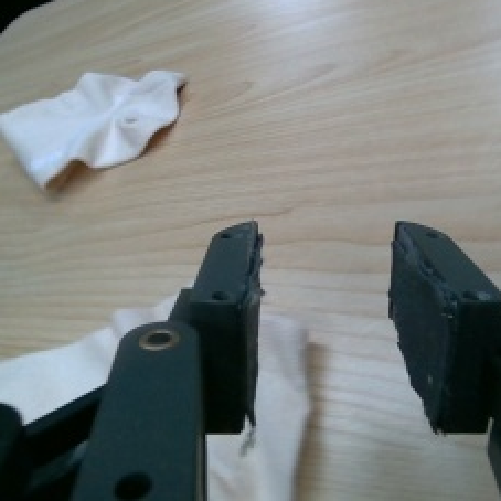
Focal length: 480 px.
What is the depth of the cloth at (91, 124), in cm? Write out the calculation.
Physical span ≈ 11.2 cm
Endpoints: (19, 159), (184, 80)
Span in the image = √((184 - 19)² + (159 - 80)²) = 183 px
Depth = focal length × physical span / span in the image = 480 × 11.2 / 183 = 29.4 cm
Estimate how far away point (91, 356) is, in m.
0.190
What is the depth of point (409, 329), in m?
0.093
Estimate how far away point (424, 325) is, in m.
0.084
